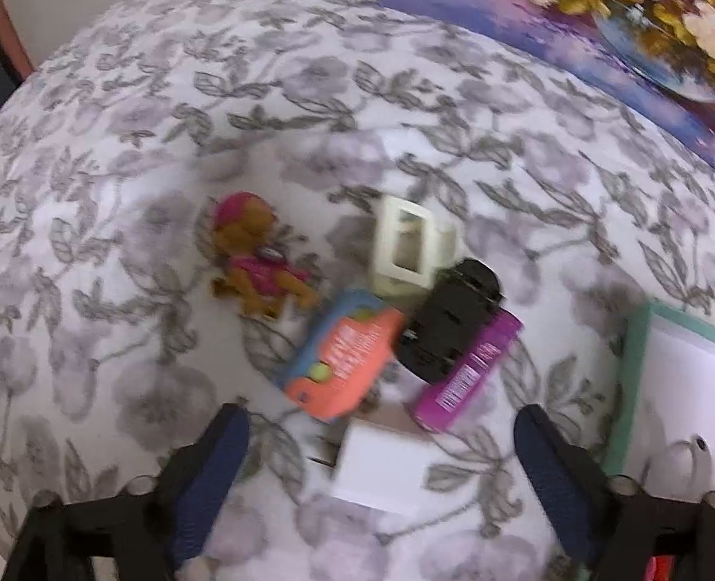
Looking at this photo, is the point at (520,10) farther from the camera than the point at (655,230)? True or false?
True.

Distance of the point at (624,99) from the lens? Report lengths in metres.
Approximately 0.295 m.

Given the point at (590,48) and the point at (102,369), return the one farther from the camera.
The point at (590,48).

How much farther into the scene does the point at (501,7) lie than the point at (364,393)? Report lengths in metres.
Approximately 0.090 m.

